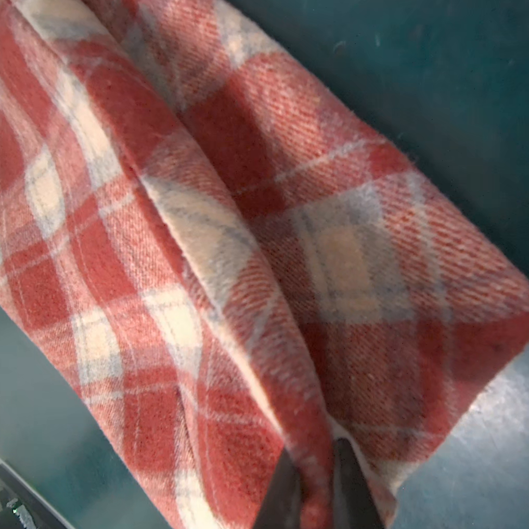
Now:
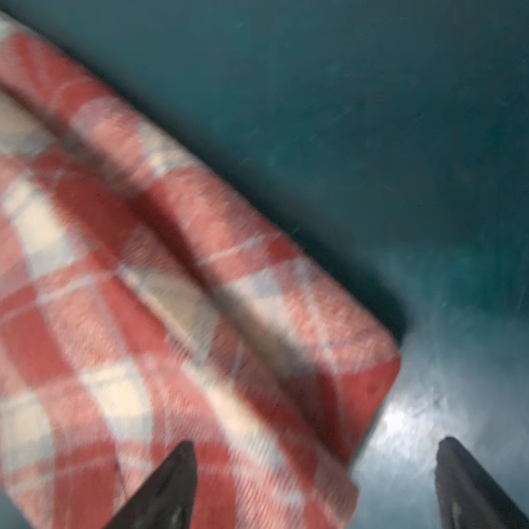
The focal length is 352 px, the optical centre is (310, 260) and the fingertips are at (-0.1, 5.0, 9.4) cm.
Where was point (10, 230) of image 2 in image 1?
[71, 135]
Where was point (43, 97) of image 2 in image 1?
out of view
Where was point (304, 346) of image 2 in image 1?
[407, 284]
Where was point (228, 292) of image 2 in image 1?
[314, 211]
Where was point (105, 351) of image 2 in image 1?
[165, 272]
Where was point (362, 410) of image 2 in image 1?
[481, 370]
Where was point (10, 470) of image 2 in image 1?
[85, 382]
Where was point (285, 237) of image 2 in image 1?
[393, 144]
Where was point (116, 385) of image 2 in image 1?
[176, 310]
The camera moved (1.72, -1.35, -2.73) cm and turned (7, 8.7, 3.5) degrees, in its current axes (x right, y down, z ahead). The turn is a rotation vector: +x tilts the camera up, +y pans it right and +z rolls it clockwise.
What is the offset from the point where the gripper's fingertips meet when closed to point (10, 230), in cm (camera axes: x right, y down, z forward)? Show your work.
Match in image 1: (71, 135)
Lens distortion: small, but non-square pixels can throw off triangulation
Depth by eye ≈ 18.8 cm
Right of the camera = (x − centre x) × depth ÷ focal length = (10 − 310) × 18.8 ÷ 352 = -16.0 cm
Down from the camera = (y − centre y) × depth ÷ focal length = (230 − 260) × 18.8 ÷ 352 = -1.6 cm
Offset = (right, down, depth) − fingertips = (-16.0, -1.6, 18.8) − (-0.1, 5.0, 9.4) = (-15.9, -6.6, 9.4) cm
Would closing now pinch that exact spot? no
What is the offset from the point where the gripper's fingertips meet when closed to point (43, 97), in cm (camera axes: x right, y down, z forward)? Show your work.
Match in image 1: out of view, so can't triangulate
Depth by eye ≈ 17.6 cm
Right of the camera ≈ -13.5 cm
Down from the camera ≈ -7.7 cm
Offset = (right, down, depth) − fingertips = (-13.5, -7.7, 17.6) − (-0.1, 5.0, 9.4) = (-13.4, -12.7, 8.2) cm
Would closing now pinch that exact spot? no
